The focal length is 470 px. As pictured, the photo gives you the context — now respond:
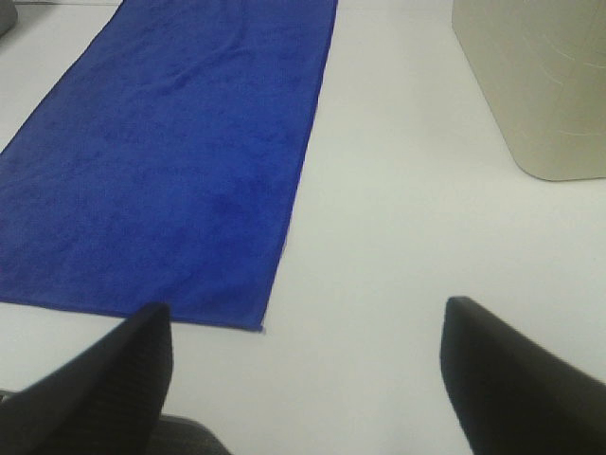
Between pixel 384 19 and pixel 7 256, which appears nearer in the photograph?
pixel 7 256

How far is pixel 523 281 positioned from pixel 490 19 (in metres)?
0.243

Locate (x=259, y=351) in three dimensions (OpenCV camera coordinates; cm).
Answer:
(-3.2, 10.3, 35.1)

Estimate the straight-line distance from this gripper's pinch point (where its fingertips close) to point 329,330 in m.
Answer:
0.243

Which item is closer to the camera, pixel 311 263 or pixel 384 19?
pixel 311 263

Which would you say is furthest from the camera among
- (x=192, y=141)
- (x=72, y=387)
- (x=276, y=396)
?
(x=192, y=141)

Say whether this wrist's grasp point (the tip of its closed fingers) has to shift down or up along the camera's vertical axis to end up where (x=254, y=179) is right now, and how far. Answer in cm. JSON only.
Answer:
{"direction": "up", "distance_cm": 6.1}

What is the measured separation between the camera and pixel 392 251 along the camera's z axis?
394mm

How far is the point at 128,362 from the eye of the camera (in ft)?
0.306

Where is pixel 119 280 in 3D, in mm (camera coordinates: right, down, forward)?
(-151, 57, 391)

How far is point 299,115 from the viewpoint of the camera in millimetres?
498

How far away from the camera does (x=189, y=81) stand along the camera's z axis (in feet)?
1.759

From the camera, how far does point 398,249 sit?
0.394 metres

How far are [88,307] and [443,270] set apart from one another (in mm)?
283

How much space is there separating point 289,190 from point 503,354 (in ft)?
1.170

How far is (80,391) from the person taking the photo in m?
0.078

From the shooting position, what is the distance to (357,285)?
377 mm

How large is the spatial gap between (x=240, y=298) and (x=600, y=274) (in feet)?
0.927

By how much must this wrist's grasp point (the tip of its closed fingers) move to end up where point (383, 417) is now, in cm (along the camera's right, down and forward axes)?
(5.3, 10.6, 19.7)

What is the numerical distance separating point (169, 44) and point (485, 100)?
0.372 m

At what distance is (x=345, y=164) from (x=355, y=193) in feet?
0.121

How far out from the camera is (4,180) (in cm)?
45.9

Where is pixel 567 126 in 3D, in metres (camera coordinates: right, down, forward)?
(0.204, -0.065, 0.369)

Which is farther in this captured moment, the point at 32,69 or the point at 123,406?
the point at 32,69

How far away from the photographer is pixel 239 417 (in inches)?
12.72

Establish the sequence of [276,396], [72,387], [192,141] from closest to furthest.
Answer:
[72,387] < [276,396] < [192,141]

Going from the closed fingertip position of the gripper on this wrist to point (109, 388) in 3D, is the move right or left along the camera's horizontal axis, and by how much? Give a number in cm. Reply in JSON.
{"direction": "left", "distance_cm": 3.5}
